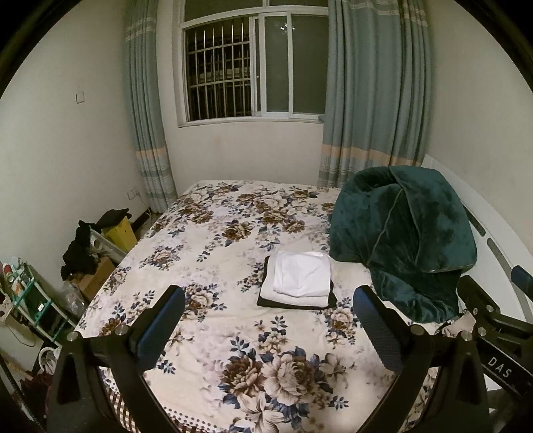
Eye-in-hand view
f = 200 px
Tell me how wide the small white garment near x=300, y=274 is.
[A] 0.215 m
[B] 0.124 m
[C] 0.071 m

A

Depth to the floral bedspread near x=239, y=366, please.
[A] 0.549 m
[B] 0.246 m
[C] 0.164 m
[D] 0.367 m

A

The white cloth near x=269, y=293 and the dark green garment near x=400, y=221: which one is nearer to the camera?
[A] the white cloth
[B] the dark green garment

A

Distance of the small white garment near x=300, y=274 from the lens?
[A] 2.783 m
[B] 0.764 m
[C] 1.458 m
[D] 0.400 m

B

